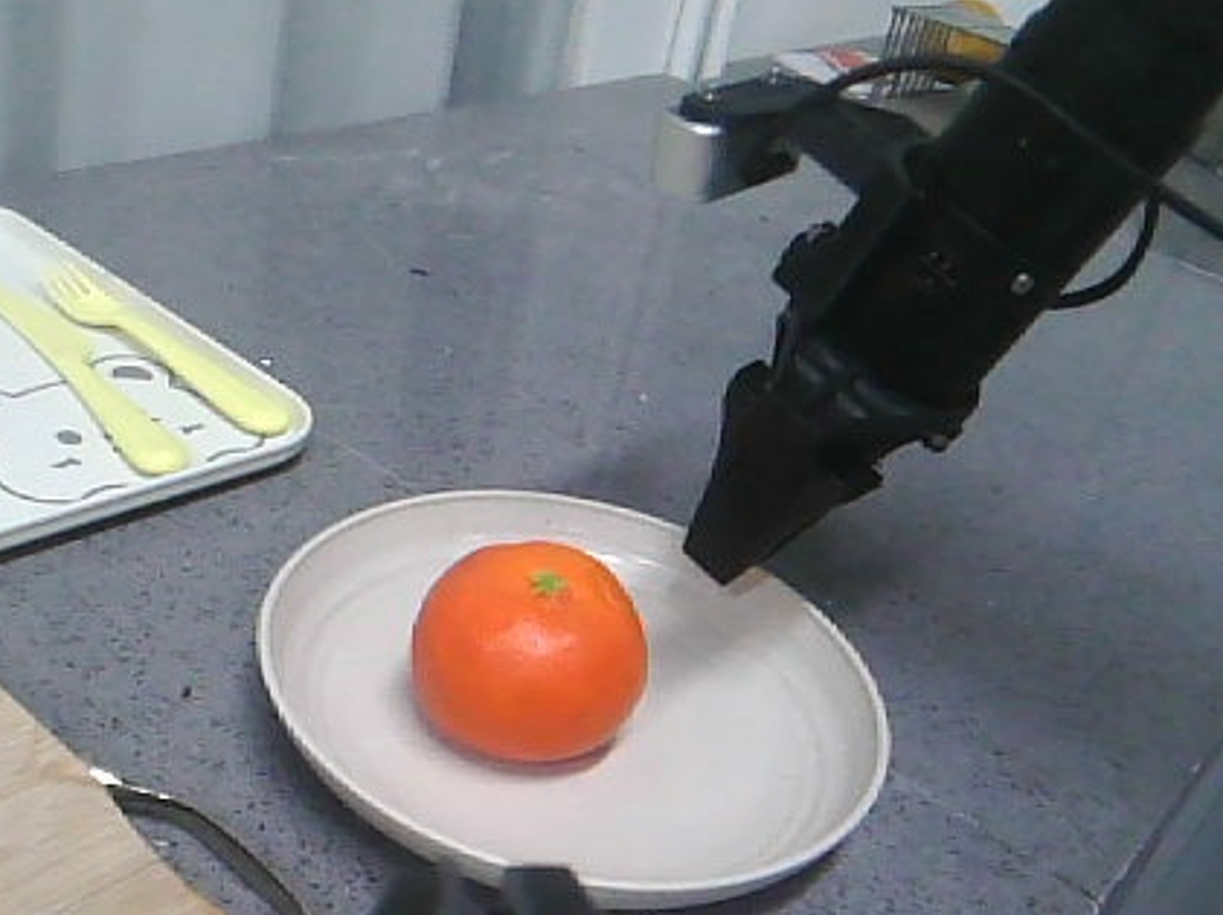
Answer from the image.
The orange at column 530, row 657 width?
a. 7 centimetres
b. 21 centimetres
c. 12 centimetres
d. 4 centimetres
a
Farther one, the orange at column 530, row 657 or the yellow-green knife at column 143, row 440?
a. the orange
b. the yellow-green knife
b
